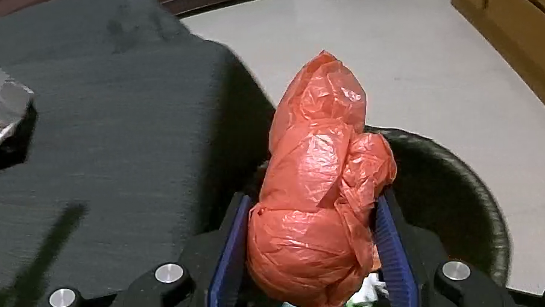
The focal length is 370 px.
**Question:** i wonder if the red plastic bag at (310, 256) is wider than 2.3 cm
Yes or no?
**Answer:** Yes

